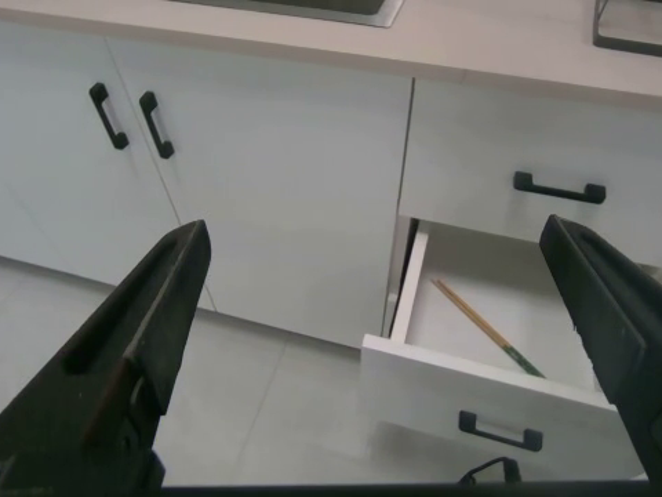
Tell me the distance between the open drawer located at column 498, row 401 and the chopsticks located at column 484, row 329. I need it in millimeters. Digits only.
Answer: 213
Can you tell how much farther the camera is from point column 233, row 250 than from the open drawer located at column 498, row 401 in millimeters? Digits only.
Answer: 317
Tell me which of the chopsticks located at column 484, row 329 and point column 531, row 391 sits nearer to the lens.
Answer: point column 531, row 391
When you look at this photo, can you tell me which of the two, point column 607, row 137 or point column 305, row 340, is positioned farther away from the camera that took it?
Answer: point column 305, row 340
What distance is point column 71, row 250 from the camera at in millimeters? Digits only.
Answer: 1028
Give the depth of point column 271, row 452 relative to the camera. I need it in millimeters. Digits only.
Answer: 975
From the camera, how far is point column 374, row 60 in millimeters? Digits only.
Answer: 479
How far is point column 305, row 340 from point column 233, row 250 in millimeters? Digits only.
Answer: 370
